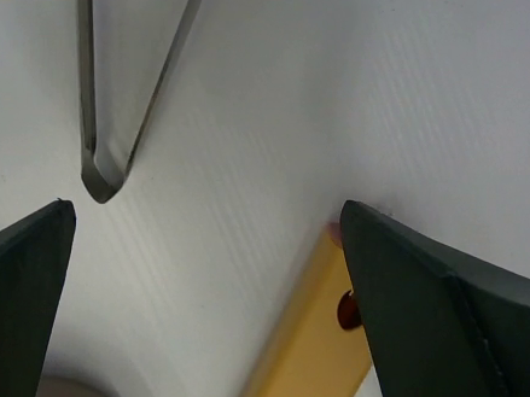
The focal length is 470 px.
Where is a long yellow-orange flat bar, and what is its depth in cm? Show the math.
Position in the image: (303, 365)
Edges: (274, 331), (365, 376)
Size in the image = √((365 − 274)² + (376 − 331)²) = 102 px
Physical size ≈ 5.3 cm
Depth = focal length × physical size / size in the image = 470 × 5.3 / 102 = 24.4 cm
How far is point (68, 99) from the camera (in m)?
0.245
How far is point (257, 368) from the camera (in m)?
0.280
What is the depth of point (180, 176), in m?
0.254
